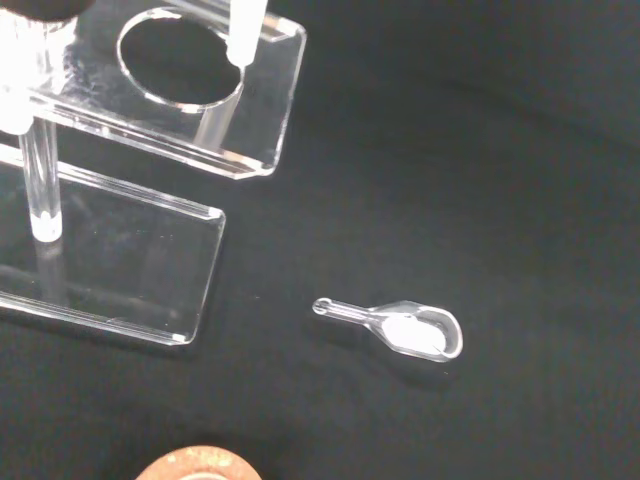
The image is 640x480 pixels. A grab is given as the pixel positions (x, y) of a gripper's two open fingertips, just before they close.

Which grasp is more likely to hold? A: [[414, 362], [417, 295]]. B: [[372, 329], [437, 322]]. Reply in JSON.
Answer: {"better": "A", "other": "too_narrow"}

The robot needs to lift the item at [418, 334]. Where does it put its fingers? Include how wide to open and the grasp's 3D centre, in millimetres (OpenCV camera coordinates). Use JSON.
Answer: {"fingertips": [[405, 359], [415, 295]], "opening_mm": 48, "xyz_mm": [61, 60, 427]}

